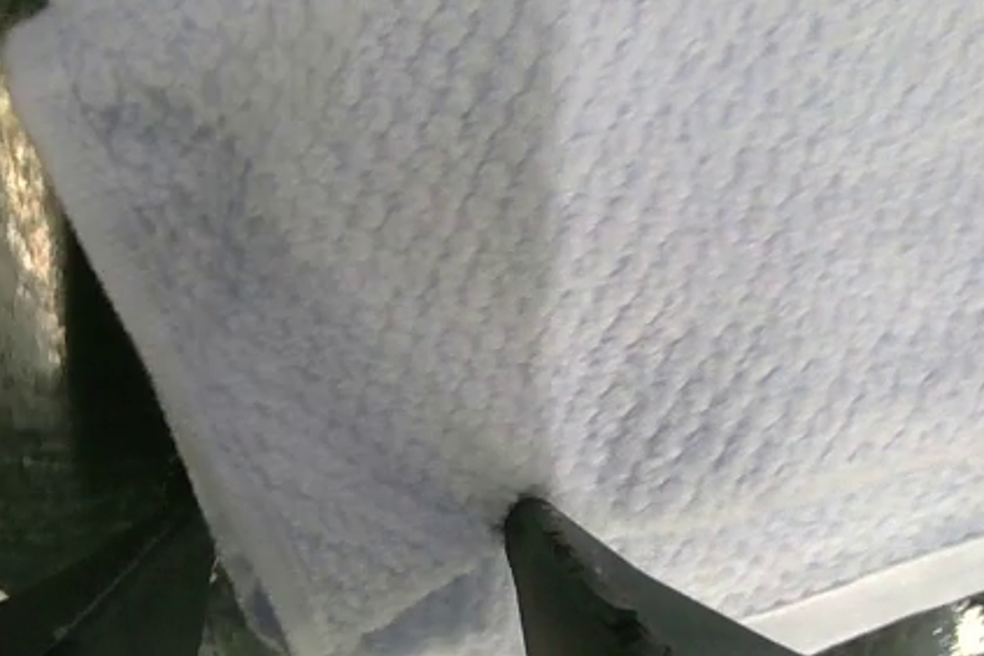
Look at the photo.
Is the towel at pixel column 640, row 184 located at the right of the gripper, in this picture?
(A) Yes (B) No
(A)

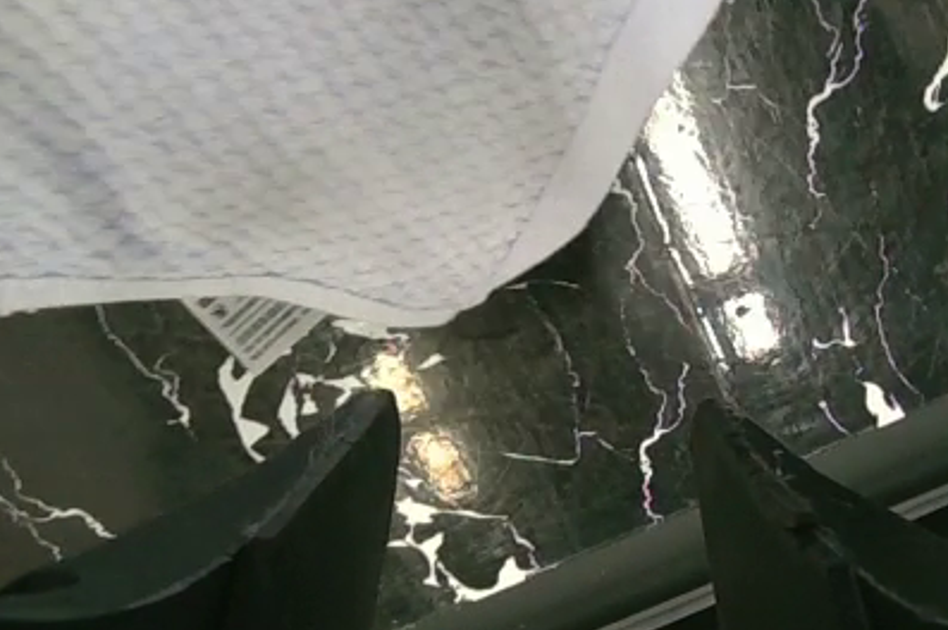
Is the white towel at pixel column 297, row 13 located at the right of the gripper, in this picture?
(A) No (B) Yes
(A)

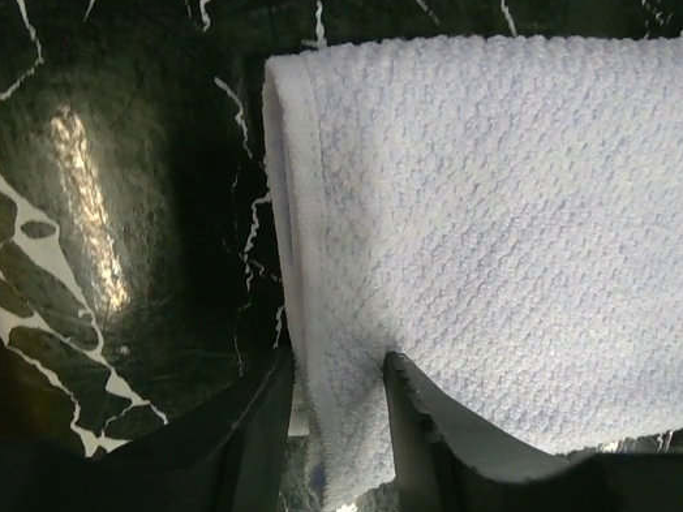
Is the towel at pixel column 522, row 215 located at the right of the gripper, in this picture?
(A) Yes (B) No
(A)

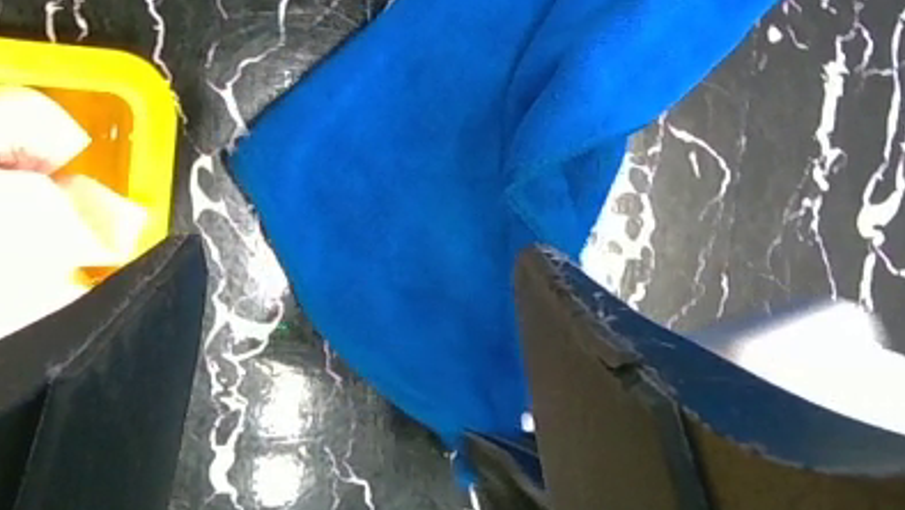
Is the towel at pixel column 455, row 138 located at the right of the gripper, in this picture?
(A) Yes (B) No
(A)

